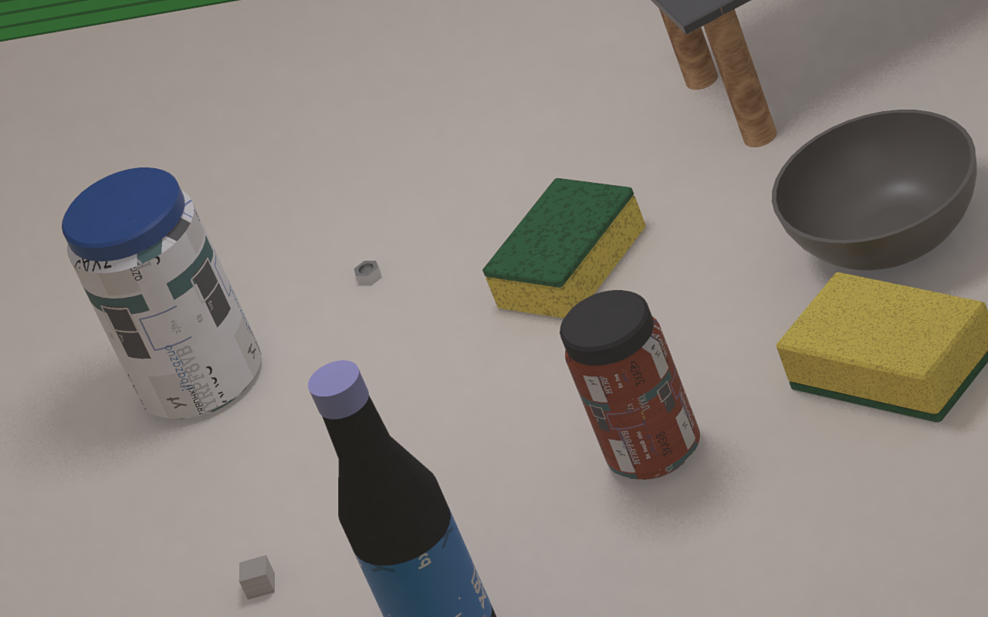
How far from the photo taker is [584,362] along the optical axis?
7.636ft

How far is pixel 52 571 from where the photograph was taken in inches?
98.39

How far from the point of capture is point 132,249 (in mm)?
2491

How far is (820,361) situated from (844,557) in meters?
0.15

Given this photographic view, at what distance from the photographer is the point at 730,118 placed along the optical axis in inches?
104.24

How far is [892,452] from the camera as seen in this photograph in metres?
2.33

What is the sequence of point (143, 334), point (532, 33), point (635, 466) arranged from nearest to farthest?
1. point (635, 466)
2. point (143, 334)
3. point (532, 33)

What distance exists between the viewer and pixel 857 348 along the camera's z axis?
7.729 ft

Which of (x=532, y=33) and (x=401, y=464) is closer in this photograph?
(x=401, y=464)

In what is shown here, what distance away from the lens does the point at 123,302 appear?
2514 millimetres

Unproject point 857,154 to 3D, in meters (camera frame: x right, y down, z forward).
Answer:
(0.234, -0.099, 2.521)

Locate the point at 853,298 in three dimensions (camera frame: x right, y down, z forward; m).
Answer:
(0.220, -0.006, 2.395)

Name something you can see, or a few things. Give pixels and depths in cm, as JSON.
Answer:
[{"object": "sponge", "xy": [564, 247], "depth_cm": 253.5}, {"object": "bottle", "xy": [394, 509], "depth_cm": 219.4}]

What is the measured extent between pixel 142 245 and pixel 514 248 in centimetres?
24.4

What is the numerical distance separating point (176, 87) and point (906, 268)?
0.68m

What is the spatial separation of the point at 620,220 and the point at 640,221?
0.89 inches

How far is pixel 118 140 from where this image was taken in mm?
2870

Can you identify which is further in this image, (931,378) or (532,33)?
(532,33)
